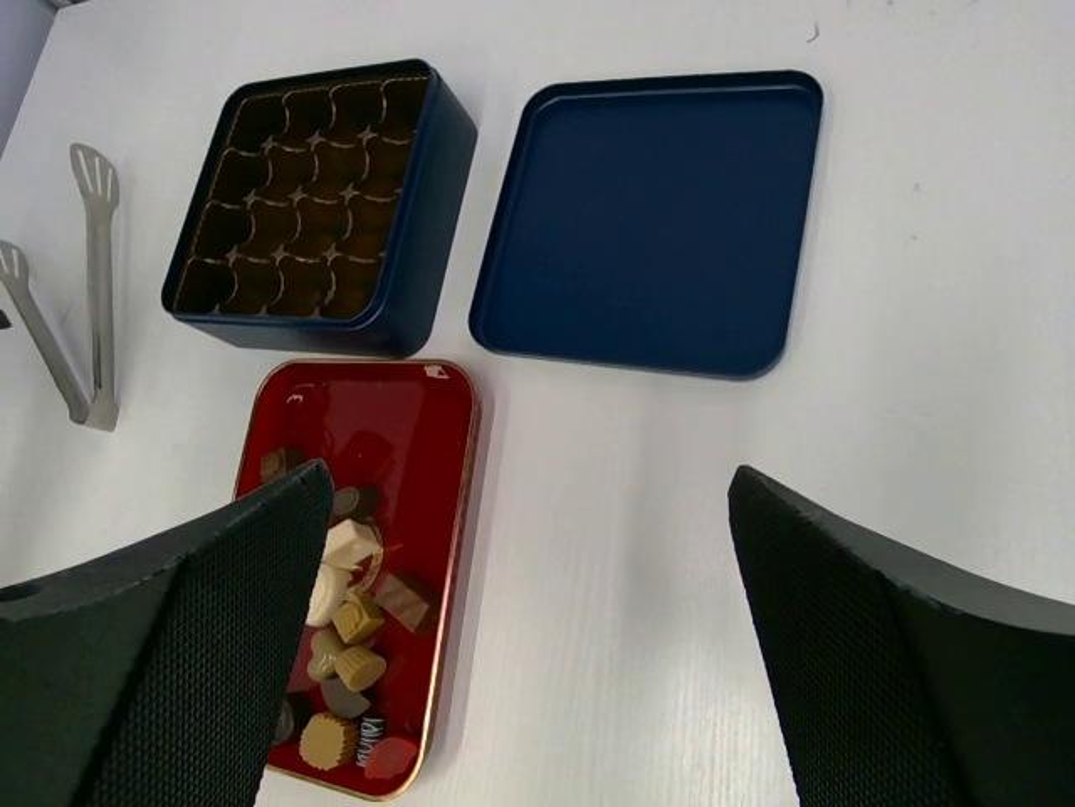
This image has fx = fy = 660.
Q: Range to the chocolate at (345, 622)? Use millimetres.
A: Approximately 369 millimetres.
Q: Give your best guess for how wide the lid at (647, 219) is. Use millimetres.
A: Approximately 186 millimetres.
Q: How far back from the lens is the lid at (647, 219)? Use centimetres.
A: Approximately 38.6 centimetres.
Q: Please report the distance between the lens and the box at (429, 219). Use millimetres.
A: Approximately 406 millimetres.
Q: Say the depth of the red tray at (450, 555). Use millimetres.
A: Approximately 359 millimetres.
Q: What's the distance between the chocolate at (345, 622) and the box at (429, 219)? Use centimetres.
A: Approximately 24.3 centimetres.
